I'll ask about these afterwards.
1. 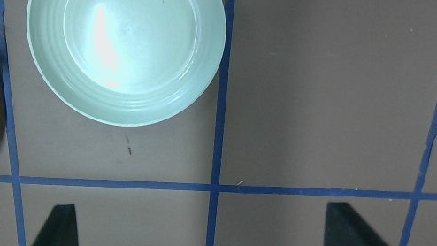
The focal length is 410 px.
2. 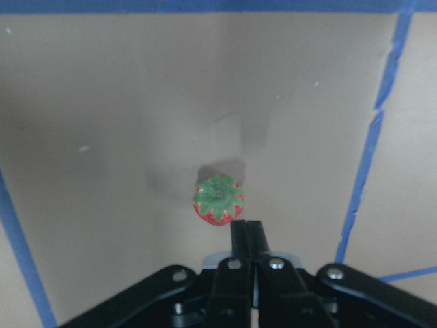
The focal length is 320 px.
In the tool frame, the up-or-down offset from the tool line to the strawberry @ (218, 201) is 0.5 cm up.
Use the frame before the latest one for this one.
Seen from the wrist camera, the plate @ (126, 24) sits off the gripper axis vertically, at 7.1 cm up.
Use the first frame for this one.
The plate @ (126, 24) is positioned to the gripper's left.
